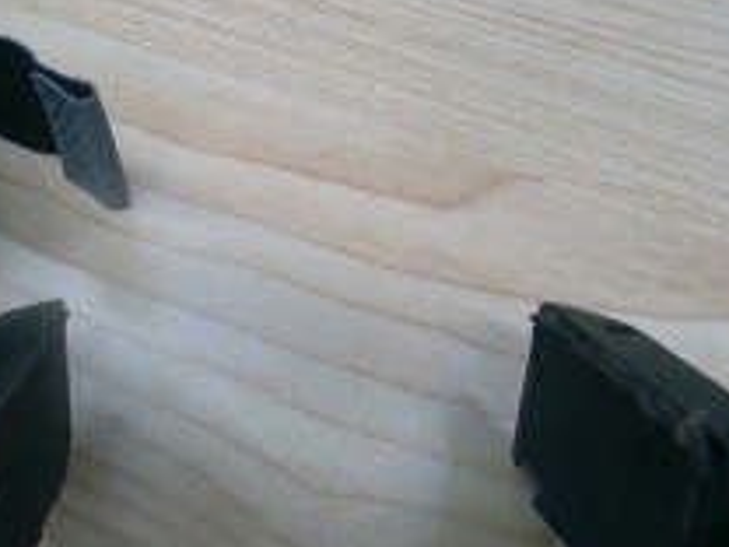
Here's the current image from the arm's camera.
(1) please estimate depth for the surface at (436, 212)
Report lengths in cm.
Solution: 13.5 centimetres
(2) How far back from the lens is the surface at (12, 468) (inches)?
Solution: 2.7 inches
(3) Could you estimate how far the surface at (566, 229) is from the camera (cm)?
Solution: 13.7 centimetres
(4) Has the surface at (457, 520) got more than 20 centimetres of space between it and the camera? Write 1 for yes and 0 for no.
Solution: 0
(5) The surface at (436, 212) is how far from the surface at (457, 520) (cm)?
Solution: 5.3 centimetres
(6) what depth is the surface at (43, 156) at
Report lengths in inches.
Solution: 5.1 inches
